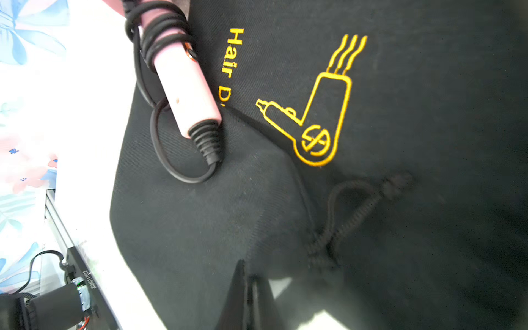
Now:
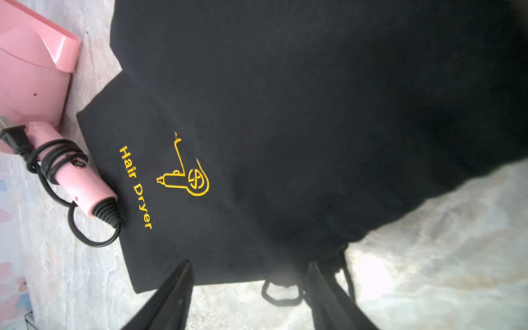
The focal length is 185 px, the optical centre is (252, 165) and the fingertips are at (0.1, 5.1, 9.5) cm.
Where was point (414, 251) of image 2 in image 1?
out of view
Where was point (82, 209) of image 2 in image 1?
[178, 120]
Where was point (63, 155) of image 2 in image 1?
[173, 30]
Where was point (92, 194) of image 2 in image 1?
[198, 107]
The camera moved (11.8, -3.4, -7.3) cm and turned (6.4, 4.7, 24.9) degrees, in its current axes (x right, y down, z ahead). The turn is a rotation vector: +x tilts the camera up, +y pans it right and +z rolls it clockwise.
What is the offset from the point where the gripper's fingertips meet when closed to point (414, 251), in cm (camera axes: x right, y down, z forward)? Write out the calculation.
In image 1: out of view, so can't triangulate
Depth by eye: about 10.9 cm
Right of the camera: about 9.6 cm
Down from the camera: about 4.8 cm
From the fingertips = (right, down, depth) - fingertips = (9.6, 4.8, 10.9) - (0.1, 5.1, 9.5) = (9.5, -0.3, 1.4) cm
Between the fingers? no
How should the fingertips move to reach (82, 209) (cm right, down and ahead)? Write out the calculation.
In image 1: (178, 120)
Lens distortion: small
With the camera's turn undone = (178, 120) rotated by (-6.4, -4.7, -24.9) degrees = (153, 179)
Disparity in x = 153 - 82 = 71 px
Pixels from centre = 153 - 252 = -99 px
Depth = (focal length * move right - pixels from centre * move ahead) / disparity = (185 * 11.8 - (-99) * (-7.3)) / 71 = (2183 - 722.7) / 71 = 1460.3 / 71 = 20.6 cm
Right of the camera: about -18.9 cm
Down from the camera: about 4.6 cm
From the fingertips = (right, down, depth) - fingertips = (-18.9, 4.6, 20.6) - (0.1, 5.1, 9.5) = (-19.0, -0.5, 11.1) cm
Between the fingers? no
